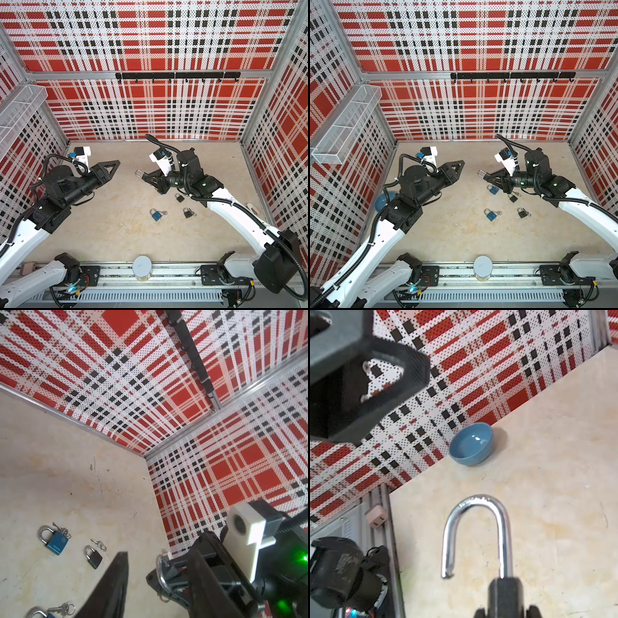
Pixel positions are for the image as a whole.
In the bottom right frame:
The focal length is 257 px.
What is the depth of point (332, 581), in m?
0.378
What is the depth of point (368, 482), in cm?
70.8
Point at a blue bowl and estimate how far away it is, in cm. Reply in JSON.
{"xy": [471, 444], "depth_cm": 65.3}
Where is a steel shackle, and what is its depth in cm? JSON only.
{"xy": [504, 543], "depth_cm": 9.2}
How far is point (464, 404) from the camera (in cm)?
70.3
